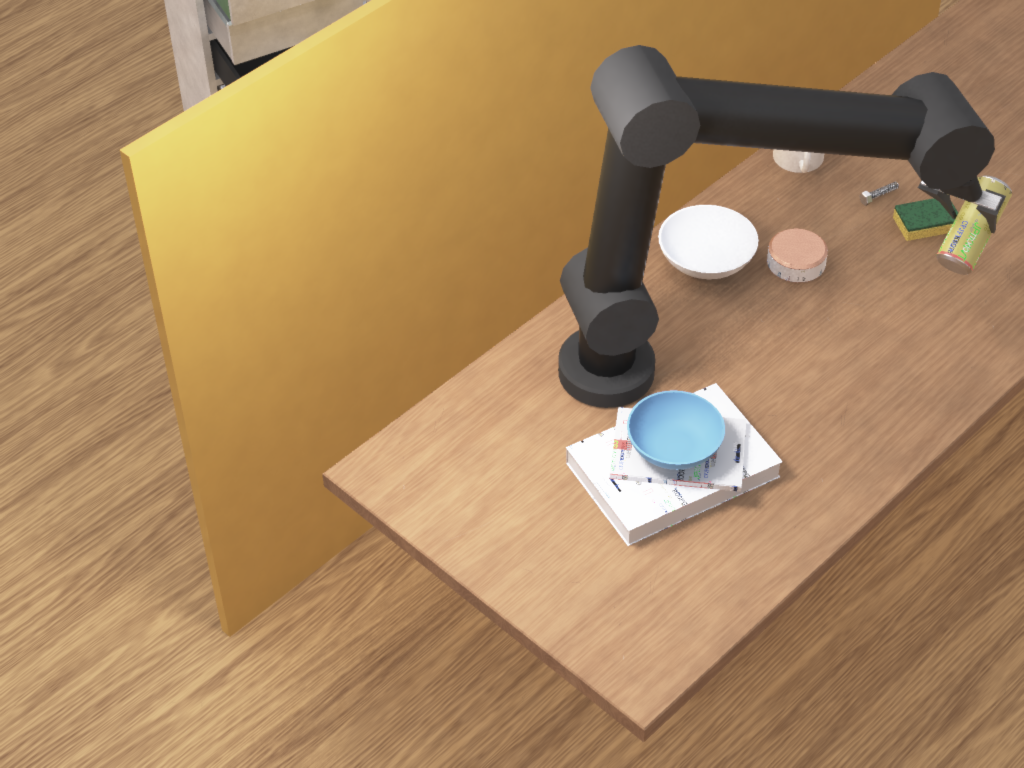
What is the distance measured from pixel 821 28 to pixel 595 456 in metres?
1.391

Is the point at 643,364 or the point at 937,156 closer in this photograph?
the point at 937,156

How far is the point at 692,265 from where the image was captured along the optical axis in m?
2.780

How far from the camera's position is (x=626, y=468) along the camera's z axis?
2471 millimetres

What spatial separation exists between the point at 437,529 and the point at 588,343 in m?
0.313

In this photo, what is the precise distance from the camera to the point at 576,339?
2638 mm

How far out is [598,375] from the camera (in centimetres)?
259.0

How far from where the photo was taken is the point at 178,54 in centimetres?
392.4

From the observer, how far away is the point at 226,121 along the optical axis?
8.168 feet

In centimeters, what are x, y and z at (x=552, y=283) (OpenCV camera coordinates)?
(7.1, -17.5, 332.8)

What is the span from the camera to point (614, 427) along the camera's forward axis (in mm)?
2532

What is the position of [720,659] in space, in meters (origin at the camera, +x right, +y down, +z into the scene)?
(0.254, 0.335, 2.321)

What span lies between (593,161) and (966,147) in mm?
966

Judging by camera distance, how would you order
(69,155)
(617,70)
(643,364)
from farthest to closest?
1. (69,155)
2. (643,364)
3. (617,70)

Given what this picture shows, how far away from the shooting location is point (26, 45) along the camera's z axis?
167.06 inches

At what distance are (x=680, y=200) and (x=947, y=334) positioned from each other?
921mm

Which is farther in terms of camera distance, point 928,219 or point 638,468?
point 928,219
